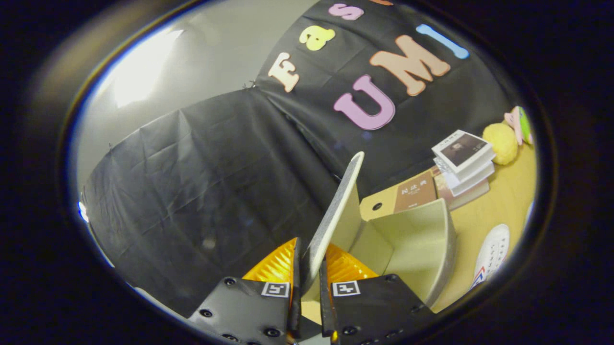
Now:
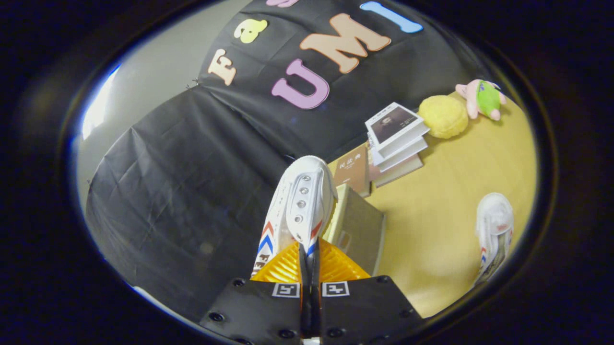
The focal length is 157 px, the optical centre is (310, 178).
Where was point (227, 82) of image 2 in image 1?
[287, 89]
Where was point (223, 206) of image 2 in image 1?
[261, 215]
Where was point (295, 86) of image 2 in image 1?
[360, 103]
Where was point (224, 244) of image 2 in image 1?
[250, 256]
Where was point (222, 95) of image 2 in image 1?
[279, 101]
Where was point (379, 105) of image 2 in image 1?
[440, 133]
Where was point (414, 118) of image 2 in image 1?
[484, 143]
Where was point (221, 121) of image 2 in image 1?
[275, 127]
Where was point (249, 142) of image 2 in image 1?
[302, 154]
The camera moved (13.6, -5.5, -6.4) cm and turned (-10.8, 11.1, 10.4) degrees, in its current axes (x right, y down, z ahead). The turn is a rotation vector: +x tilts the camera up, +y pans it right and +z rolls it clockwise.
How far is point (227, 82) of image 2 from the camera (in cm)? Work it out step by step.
Match in image 1: (287, 89)
Lens distortion: too large to triangulate
Depth by eye ≈ 92.5 cm
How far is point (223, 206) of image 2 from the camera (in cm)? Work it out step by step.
Match in image 1: (261, 215)
Lens distortion: too large to triangulate
Depth by eye ≈ 80.4 cm
